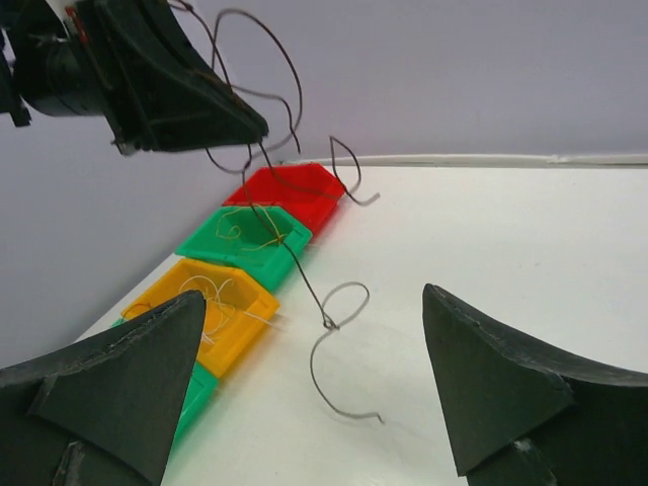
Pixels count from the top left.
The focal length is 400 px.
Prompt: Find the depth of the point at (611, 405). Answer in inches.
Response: Approximately 2.0 inches.

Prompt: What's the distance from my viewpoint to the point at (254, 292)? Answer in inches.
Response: Close to 20.1 inches.

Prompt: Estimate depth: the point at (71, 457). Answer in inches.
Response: Approximately 2.8 inches.

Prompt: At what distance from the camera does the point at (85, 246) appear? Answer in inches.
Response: Maybe 27.7 inches.

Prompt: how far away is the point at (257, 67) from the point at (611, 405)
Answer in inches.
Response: They're about 35.1 inches apart.

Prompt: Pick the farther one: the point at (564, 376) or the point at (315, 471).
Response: My answer is the point at (315, 471).

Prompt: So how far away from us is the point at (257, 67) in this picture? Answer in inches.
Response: About 32.7 inches.

